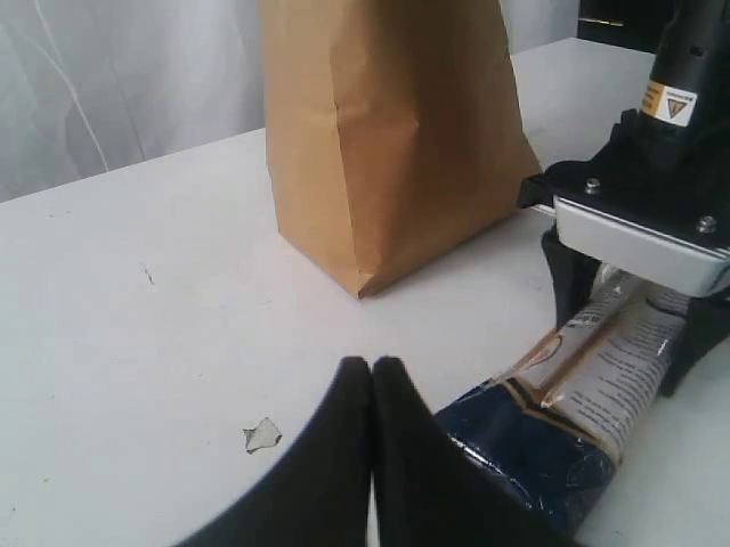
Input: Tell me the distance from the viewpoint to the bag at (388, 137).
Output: 35.1cm
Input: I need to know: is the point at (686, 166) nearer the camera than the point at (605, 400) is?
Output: Yes
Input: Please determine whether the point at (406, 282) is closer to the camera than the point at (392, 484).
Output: No
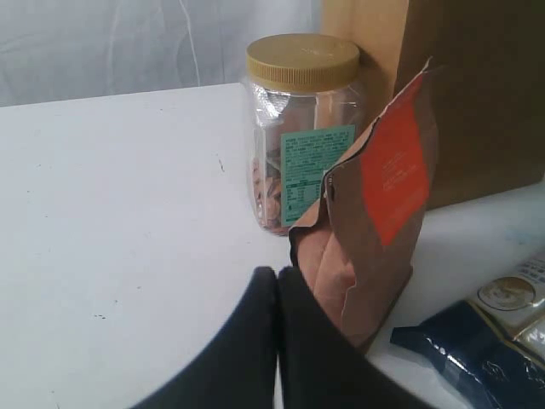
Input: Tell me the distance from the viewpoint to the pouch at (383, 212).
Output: 24.2cm
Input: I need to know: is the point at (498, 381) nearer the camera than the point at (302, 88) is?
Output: Yes
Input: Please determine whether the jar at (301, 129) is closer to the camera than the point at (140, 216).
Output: Yes
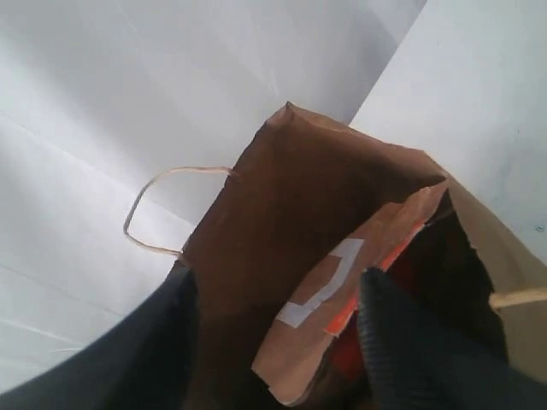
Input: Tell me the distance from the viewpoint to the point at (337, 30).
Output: 72.9cm
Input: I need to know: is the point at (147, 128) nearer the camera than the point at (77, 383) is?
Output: No
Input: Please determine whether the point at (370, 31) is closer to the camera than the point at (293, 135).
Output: No
